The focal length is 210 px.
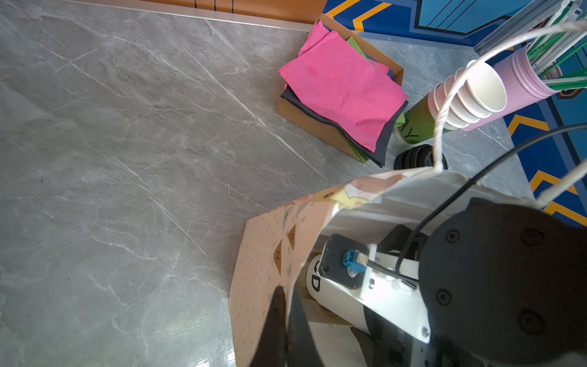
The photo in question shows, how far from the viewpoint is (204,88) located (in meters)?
0.365

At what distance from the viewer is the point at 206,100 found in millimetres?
361

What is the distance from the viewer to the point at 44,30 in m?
0.315

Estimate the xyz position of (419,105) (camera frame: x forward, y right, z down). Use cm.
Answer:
(39.9, 26.0, -13.4)

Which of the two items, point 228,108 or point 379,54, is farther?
point 379,54

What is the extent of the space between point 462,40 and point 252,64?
0.689 meters

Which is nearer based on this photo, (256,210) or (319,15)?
(256,210)

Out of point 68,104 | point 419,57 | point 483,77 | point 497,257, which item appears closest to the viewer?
point 497,257

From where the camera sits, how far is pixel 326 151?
0.405 metres

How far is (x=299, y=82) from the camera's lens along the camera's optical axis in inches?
13.67

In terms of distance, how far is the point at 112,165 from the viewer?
29.9 centimetres

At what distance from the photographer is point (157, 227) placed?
0.297 meters

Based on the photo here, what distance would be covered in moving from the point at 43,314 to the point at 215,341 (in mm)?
204

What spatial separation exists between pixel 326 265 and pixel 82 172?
1.141 ft

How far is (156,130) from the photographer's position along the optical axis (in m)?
0.327

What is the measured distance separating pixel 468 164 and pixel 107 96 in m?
0.761

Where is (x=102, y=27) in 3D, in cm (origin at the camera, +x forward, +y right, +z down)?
(34.1, -30.4, -23.7)
